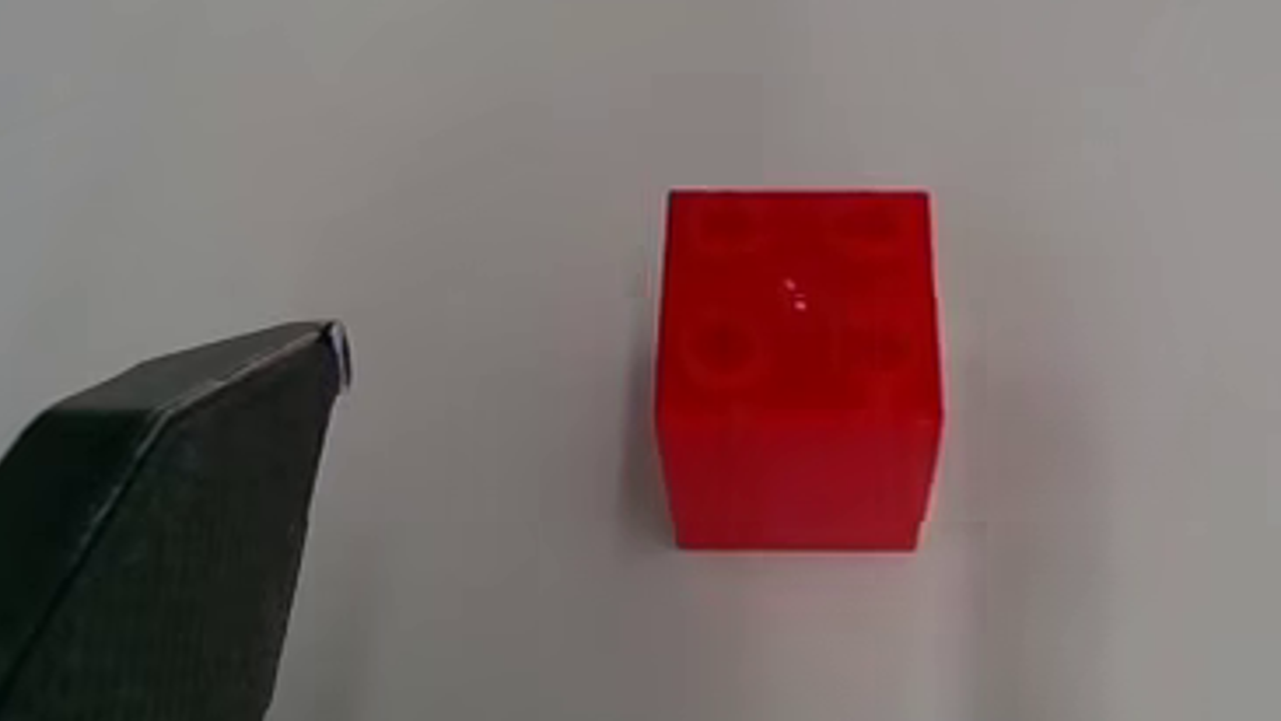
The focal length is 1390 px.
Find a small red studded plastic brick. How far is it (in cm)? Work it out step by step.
Location: (799, 355)
Opposite edges: (656, 371), (939, 371)
Size in pixels = 939 - 656 = 283 px
Actual size ≈ 2.9 cm
Depth = focal length * actual size / size in pixels = 1390 * 2.9 / 283 = 14.2 cm
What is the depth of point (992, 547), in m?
0.170
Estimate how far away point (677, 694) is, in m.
0.162
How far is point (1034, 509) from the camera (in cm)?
17.2
